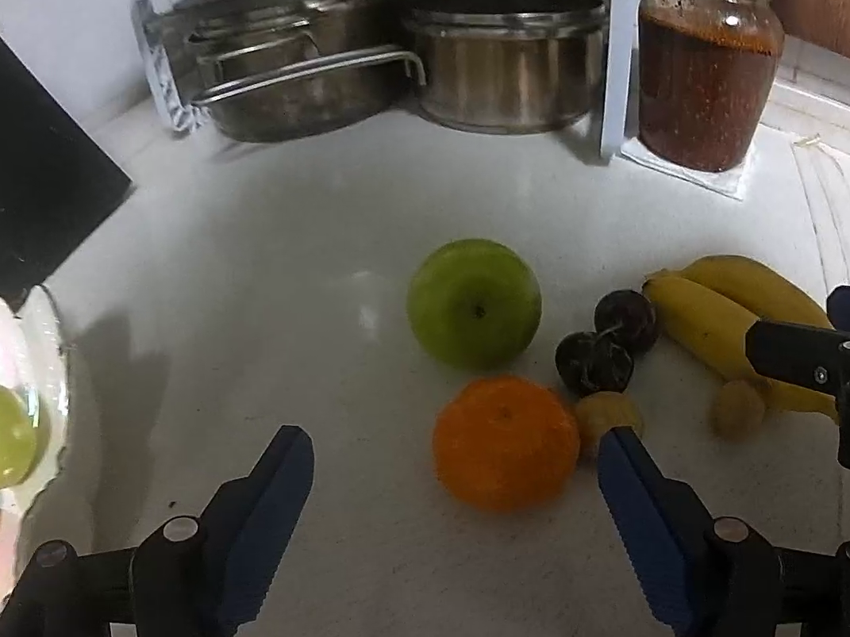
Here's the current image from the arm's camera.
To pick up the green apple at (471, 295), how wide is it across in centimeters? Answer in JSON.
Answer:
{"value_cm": 4.8}
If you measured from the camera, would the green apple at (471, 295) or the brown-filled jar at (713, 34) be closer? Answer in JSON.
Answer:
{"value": "green apple"}
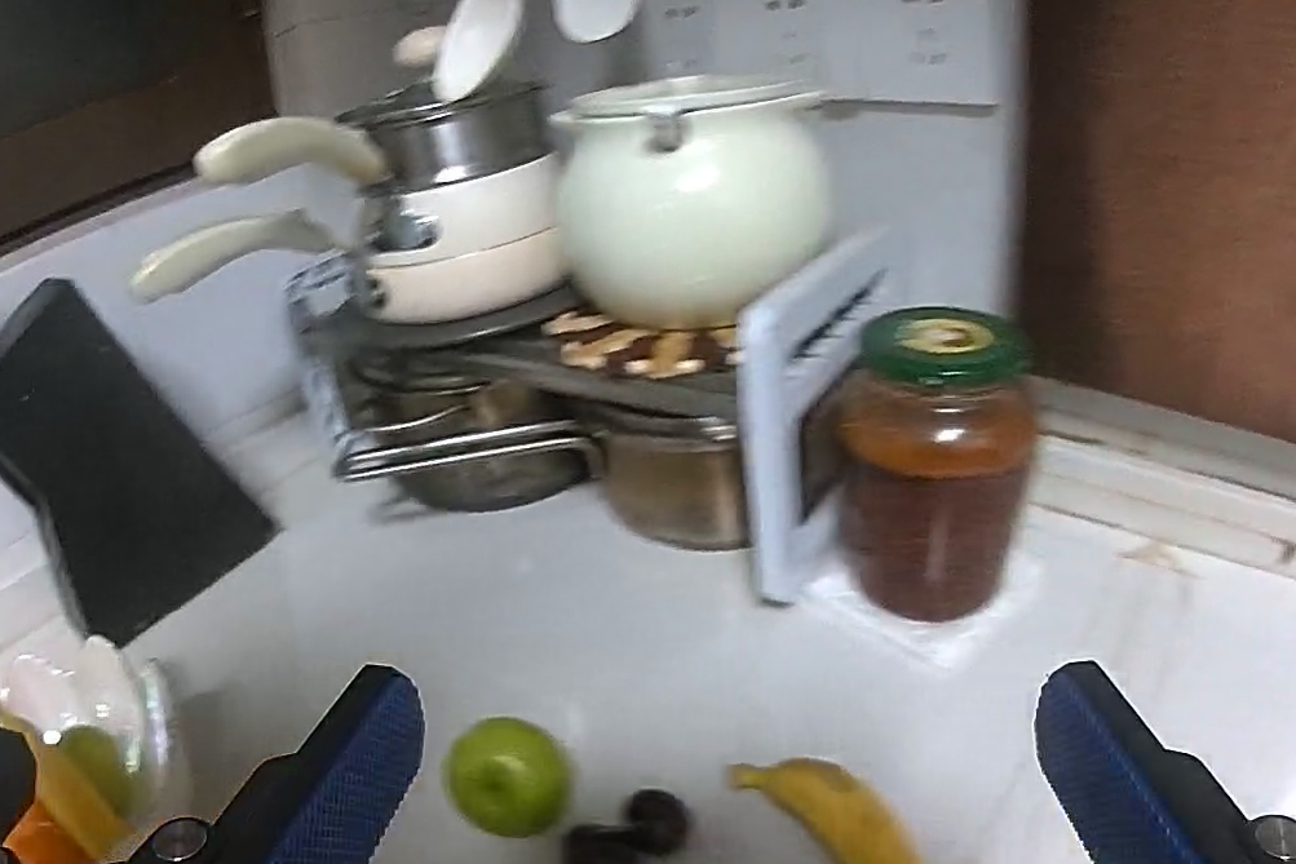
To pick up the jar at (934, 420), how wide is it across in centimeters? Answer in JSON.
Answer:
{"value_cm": 8.7}
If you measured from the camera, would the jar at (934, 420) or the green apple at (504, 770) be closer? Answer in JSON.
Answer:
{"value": "green apple"}
